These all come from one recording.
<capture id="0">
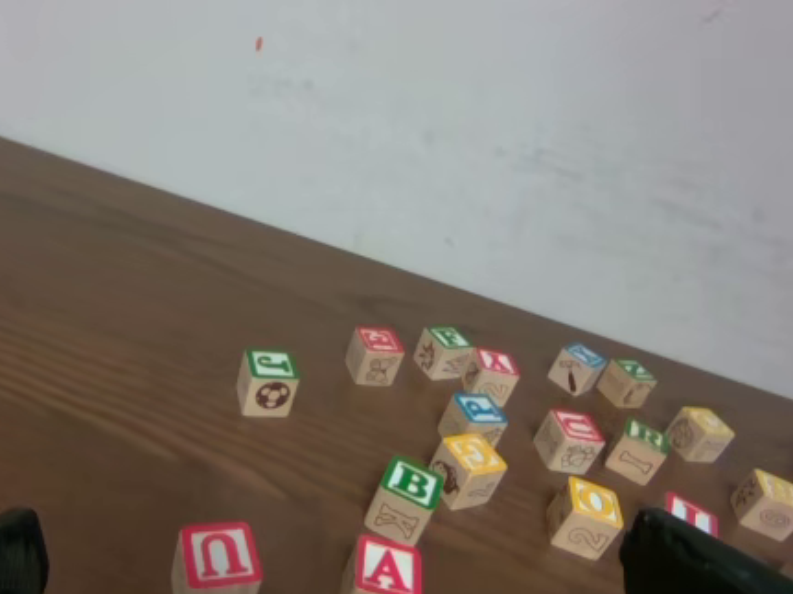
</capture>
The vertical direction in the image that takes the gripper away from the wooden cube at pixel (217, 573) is up.
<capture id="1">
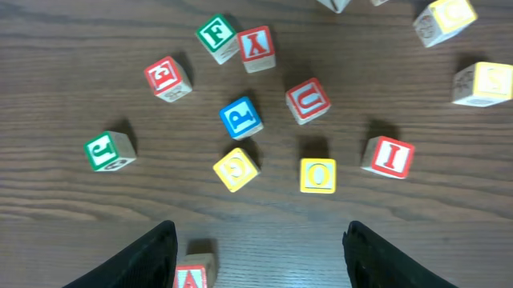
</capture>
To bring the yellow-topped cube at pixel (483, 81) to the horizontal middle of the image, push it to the left.
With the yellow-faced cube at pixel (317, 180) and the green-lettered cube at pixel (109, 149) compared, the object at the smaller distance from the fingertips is the yellow-faced cube.
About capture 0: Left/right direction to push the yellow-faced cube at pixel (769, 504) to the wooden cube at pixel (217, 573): left.
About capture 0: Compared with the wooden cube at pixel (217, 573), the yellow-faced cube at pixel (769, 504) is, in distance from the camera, farther.
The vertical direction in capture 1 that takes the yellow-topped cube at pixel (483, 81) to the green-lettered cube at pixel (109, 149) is down.
